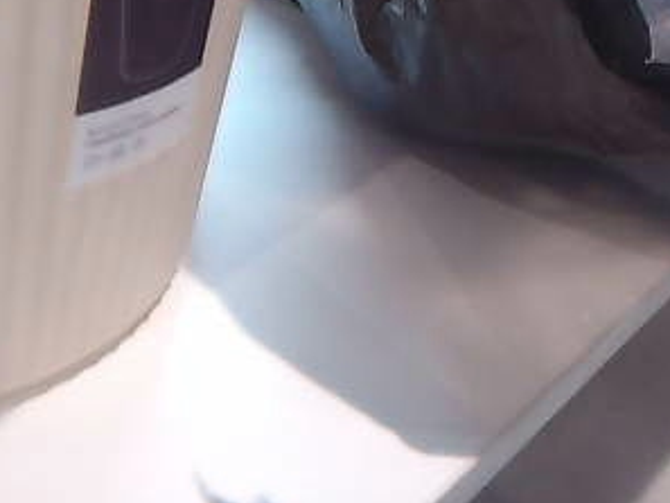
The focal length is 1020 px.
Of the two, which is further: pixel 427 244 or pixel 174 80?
pixel 427 244

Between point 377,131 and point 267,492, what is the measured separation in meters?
0.196

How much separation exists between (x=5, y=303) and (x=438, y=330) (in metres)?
0.145

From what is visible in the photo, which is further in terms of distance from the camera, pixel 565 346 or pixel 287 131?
pixel 287 131

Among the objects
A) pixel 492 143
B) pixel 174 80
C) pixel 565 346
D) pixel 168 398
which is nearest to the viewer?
pixel 174 80

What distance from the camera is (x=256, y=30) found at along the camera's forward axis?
493 mm

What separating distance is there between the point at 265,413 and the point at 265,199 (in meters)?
0.105

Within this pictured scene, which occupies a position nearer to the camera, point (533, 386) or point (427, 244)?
point (533, 386)

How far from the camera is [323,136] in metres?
0.432

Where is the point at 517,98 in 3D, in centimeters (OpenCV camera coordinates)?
(6.4, -5.4, 35.5)

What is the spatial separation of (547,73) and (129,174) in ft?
0.465

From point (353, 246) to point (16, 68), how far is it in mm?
175

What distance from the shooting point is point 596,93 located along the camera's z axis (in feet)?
1.060

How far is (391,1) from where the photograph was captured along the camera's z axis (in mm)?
368

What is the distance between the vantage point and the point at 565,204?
427 mm

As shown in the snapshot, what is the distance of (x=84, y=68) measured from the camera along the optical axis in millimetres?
234

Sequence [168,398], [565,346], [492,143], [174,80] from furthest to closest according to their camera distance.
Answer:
[492,143]
[565,346]
[168,398]
[174,80]

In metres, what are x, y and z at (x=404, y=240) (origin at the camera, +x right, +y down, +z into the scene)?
(0.026, -0.004, 0.387)

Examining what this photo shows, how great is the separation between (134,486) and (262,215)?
12.7cm

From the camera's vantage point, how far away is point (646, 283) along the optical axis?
0.395 meters

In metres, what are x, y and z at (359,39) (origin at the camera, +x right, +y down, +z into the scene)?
(0.010, -0.084, 0.400)

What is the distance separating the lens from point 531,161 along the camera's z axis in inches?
17.62

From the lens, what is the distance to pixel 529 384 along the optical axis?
0.340 meters
